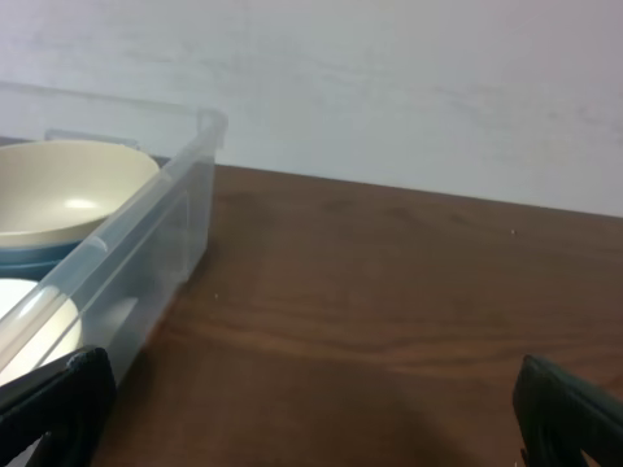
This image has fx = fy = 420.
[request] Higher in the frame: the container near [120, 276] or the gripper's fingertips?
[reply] the container near [120, 276]
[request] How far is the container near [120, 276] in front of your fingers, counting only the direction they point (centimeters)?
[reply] 12.5
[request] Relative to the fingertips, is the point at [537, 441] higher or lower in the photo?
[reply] lower
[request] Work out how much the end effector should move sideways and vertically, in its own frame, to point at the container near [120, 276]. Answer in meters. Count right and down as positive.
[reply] (-0.103, 0.046)
